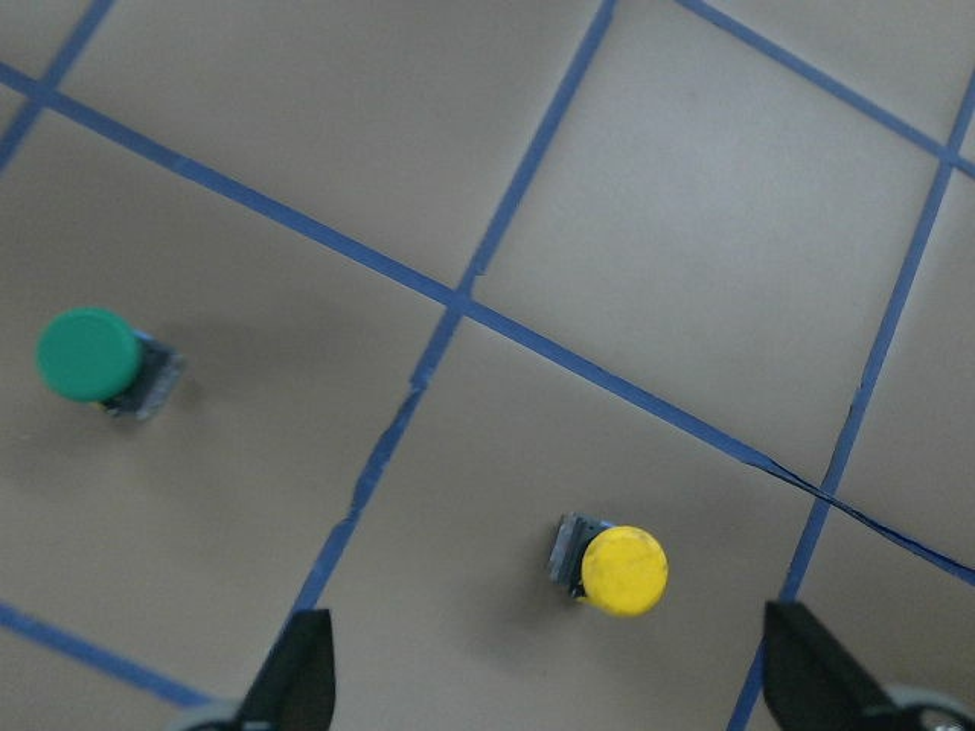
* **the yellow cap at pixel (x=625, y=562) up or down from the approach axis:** down
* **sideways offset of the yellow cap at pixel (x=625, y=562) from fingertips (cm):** 4.5 to the right
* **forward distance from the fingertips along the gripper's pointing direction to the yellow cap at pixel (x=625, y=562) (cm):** 13.9
